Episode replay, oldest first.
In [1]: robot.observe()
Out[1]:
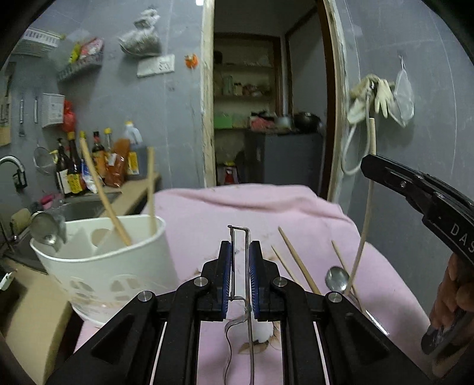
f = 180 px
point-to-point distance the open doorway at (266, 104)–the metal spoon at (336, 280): 215 centimeters
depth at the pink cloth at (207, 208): 43 centimeters
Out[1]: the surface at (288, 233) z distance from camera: 35 centimeters
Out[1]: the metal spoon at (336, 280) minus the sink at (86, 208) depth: -30 centimeters
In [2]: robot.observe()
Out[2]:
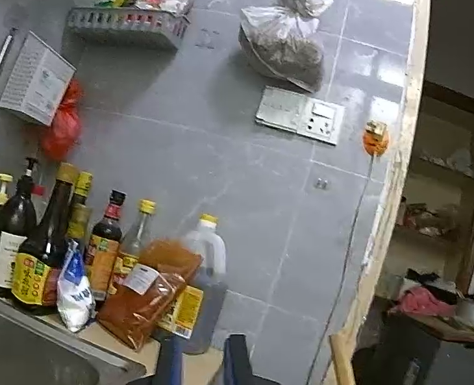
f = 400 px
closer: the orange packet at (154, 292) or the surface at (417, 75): the orange packet at (154, 292)
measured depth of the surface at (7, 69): 66 centimeters
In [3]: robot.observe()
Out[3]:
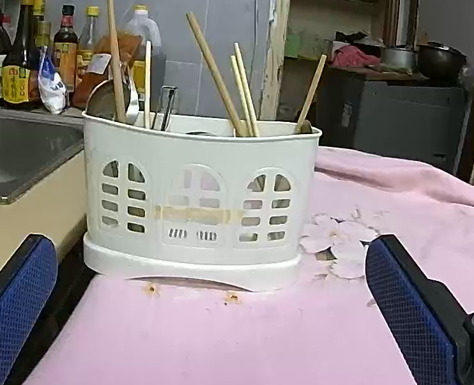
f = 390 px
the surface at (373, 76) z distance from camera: 133 centimeters
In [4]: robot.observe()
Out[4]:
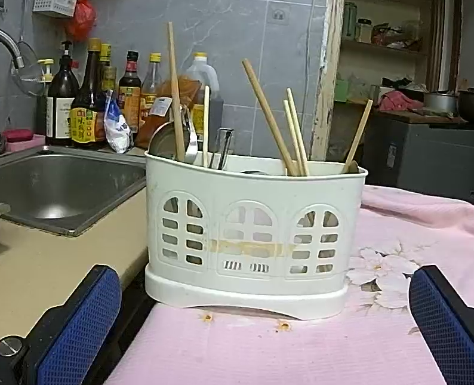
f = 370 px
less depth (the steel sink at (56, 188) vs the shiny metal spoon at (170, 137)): the shiny metal spoon
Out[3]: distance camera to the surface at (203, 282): 31 centimeters
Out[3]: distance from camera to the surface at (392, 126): 136 centimeters
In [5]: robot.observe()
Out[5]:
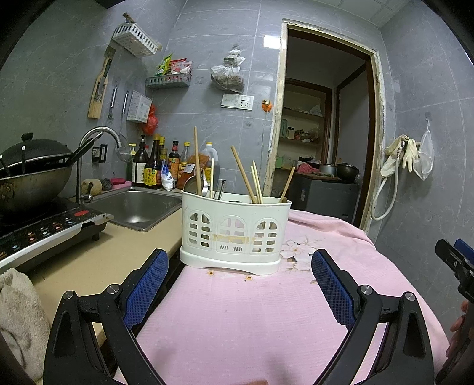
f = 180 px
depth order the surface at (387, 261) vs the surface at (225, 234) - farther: the surface at (387, 261)
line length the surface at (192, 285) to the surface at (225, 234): 10 centimeters
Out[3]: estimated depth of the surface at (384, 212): 49 centimeters
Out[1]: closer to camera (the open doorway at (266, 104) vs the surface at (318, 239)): the surface at (318, 239)
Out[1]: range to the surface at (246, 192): 48 centimeters
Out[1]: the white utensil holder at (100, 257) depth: 10 centimeters
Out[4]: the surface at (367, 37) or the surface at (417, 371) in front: the surface at (417, 371)
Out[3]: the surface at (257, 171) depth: 28 centimeters
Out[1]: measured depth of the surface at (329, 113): 88 centimeters
